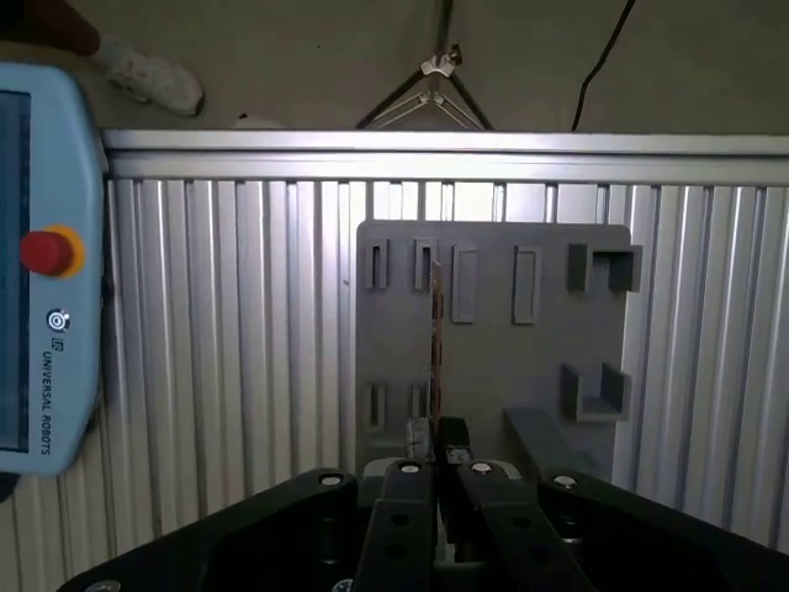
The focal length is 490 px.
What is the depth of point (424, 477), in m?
0.117
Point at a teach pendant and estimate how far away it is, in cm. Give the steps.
Pixel: (43, 285)
Edges: (51, 68), (51, 475)
Size in pixels = 475 − 68 = 407 px
Real size ≈ 29.0 cm
Depth = focal length × real size ÷ size in pixels = 490 × 29.0 ÷ 407 = 34.9 cm
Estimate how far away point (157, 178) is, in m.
0.373
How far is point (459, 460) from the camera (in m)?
0.132
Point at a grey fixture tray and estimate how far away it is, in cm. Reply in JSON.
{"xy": [493, 350], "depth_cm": 37.6}
